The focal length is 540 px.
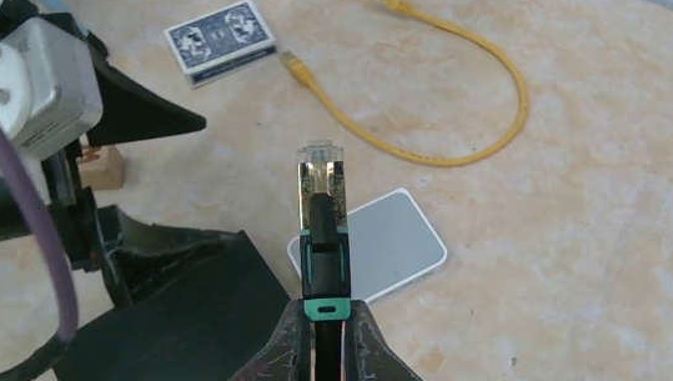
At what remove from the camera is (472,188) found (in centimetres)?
44.1

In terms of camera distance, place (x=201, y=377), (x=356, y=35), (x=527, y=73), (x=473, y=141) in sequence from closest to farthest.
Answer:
(x=201, y=377) → (x=473, y=141) → (x=527, y=73) → (x=356, y=35)

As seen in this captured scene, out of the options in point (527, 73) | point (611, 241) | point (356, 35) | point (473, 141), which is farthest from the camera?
point (356, 35)

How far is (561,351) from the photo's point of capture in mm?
368

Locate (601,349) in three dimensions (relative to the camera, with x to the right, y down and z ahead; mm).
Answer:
(187, 112, 368)

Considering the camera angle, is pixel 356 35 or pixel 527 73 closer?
pixel 527 73

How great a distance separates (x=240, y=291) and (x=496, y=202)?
0.213 metres

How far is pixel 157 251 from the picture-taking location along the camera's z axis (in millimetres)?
283

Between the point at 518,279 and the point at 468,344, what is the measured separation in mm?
65

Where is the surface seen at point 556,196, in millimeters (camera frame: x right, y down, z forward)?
(178, 5, 434)

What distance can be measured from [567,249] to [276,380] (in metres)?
0.374

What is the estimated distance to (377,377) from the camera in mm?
87

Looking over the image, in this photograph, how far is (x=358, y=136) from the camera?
1.546 feet

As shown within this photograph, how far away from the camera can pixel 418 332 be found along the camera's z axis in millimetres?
380

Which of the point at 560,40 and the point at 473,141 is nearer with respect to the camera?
the point at 473,141

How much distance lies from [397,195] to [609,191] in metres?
0.176

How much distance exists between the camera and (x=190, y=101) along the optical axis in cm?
50.1

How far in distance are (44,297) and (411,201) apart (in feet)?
0.948

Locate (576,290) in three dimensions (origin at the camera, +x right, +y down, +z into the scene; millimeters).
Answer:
(178, 74, 391)

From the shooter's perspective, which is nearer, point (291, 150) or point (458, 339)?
point (458, 339)

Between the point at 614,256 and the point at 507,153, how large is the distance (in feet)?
0.391

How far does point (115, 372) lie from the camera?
350mm

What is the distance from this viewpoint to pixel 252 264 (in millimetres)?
387
